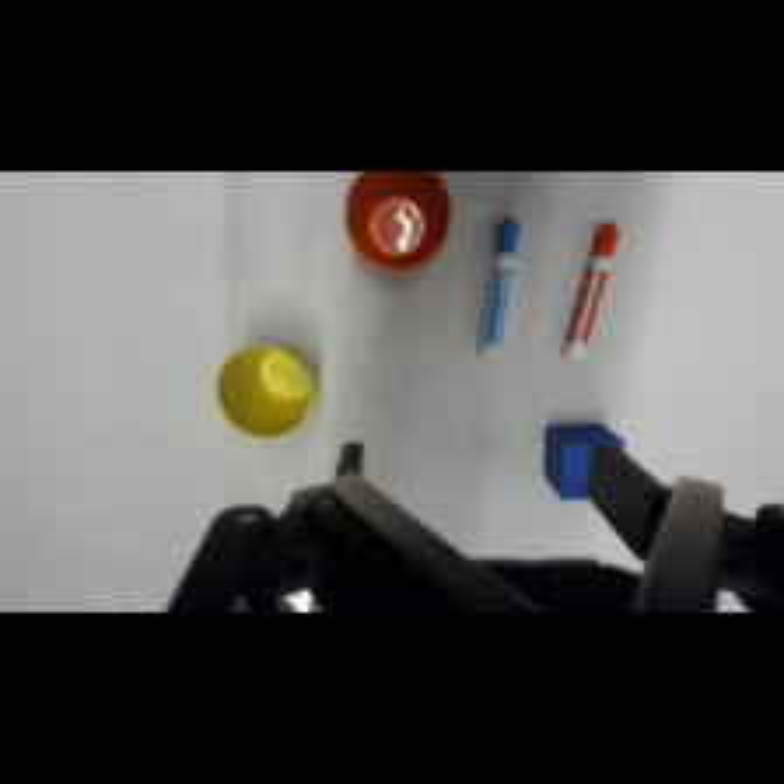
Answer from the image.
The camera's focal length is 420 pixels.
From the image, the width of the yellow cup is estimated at 9.3 cm.
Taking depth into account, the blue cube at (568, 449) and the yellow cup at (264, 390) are 29.3 cm apart.
